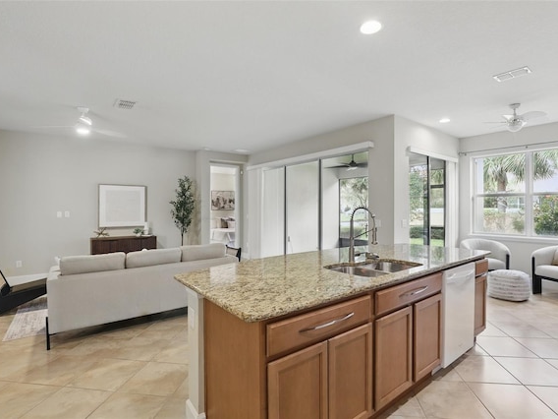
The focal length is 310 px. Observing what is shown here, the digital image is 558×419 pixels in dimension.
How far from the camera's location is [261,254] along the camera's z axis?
7.25 meters

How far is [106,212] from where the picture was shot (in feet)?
20.3

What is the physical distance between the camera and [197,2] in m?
2.06

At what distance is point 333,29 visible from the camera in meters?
2.33

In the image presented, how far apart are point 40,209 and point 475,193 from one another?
314 inches

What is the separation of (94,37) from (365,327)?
9.39 ft

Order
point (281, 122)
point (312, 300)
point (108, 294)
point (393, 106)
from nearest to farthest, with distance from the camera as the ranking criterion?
point (312, 300), point (108, 294), point (393, 106), point (281, 122)

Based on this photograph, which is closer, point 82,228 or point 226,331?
point 226,331

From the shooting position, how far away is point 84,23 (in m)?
2.28

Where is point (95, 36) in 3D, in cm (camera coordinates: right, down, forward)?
(-142, -134, 245)

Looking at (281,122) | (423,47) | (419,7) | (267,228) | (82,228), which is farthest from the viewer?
(267,228)

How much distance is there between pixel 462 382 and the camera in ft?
7.63

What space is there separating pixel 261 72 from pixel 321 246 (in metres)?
3.63

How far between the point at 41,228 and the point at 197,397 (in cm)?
544

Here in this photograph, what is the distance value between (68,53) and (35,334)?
2759 millimetres

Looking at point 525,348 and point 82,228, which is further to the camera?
point 82,228

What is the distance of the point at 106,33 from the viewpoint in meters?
2.41

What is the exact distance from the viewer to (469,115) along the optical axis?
4.44 metres

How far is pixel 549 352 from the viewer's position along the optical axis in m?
2.78

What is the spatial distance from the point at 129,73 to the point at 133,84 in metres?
0.28

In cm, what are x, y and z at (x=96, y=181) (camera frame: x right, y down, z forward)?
(-354, -54, 613)

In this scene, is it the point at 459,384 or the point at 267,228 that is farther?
the point at 267,228

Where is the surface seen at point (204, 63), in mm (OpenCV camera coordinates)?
(-682, -1344, 2889)
